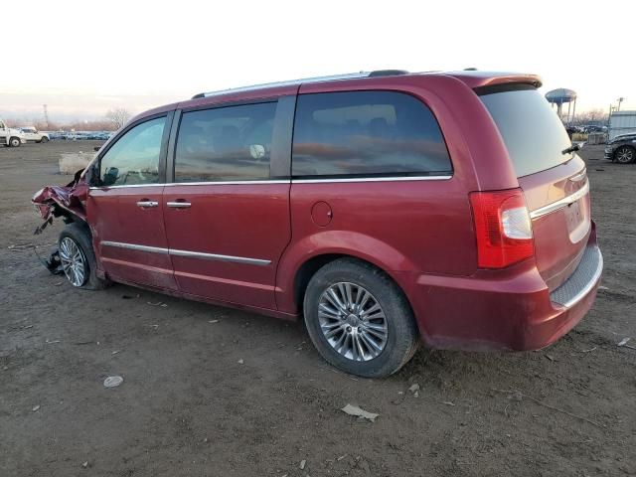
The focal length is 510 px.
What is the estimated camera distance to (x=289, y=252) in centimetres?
350

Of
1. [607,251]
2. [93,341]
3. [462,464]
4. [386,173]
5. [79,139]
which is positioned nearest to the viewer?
[462,464]

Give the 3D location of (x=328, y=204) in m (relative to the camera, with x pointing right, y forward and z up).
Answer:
(0.07, 3.22, 0.22)

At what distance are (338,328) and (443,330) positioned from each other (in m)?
0.77

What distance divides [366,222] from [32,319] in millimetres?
3517

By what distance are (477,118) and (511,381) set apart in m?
1.68

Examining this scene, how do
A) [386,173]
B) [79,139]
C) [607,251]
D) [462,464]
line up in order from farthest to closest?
[79,139] > [607,251] > [386,173] > [462,464]

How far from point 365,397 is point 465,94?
190 centimetres

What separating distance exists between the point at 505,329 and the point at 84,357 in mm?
3079

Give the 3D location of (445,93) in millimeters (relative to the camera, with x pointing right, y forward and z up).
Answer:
(723, 2863, 818)

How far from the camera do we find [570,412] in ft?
9.48

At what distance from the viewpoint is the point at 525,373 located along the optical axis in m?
3.34

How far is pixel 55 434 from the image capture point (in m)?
2.94

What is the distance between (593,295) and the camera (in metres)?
3.29

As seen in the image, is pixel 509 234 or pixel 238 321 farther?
pixel 238 321

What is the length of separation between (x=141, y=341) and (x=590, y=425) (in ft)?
10.7

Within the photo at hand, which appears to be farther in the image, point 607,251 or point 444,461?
point 607,251

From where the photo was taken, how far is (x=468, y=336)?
9.46 feet

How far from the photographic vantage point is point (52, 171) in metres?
21.1

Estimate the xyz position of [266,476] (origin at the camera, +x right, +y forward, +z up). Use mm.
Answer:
(-255, 2521, -1186)

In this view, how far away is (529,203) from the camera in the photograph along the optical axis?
108 inches

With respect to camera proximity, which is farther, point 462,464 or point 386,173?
point 386,173

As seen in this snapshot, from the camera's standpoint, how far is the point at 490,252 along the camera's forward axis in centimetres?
268
